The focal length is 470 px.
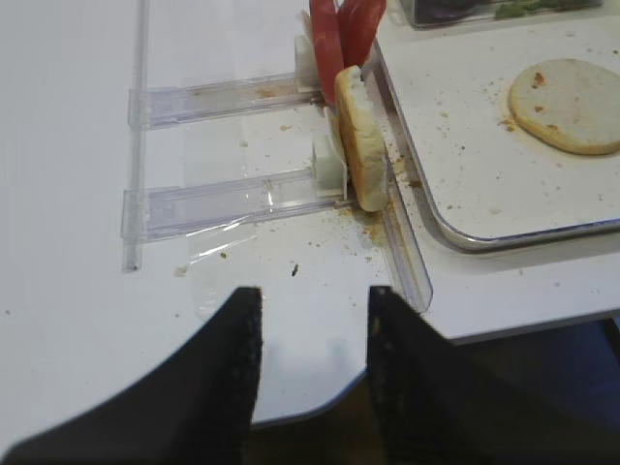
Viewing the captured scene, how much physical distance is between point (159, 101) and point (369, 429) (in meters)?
0.29

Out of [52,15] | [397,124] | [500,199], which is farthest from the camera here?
[52,15]

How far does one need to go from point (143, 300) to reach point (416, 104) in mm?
244

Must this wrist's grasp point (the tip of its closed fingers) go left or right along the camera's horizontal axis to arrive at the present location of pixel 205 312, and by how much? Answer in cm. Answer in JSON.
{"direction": "left", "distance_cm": 6.5}

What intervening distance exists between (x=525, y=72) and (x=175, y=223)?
286 mm

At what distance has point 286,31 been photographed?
42.9cm

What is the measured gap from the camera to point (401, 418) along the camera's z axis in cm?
8.5

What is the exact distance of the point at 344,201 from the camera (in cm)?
32.1

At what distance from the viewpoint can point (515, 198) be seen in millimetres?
320

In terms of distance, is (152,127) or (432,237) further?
(152,127)

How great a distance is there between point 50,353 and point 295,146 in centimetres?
20.7

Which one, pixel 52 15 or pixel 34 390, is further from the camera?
pixel 52 15

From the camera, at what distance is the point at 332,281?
29.6cm

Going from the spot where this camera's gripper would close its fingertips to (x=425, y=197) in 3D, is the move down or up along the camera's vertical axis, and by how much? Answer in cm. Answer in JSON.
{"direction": "up", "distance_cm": 3.7}

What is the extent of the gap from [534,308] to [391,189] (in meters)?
0.11

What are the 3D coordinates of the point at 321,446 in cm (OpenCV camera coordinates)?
(0.5, 12.5, 25.3)

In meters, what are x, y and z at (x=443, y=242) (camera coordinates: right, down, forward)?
(0.086, 0.021, 0.309)

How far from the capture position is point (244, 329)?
0.10 m

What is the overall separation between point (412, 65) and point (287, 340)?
24.9 centimetres

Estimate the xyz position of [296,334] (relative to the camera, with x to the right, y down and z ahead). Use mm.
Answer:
(-8, 73, 278)

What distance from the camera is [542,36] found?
1.336 ft

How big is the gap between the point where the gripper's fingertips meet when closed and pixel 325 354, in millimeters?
160

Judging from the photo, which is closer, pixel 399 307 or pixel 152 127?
pixel 399 307

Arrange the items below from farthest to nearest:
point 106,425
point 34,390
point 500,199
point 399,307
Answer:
point 500,199, point 34,390, point 399,307, point 106,425

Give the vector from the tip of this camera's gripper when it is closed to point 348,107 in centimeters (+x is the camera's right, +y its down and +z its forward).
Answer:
(2.0, -8.6, 14.6)

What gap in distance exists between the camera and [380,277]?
0.30 meters

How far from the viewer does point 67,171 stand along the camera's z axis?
0.35 meters
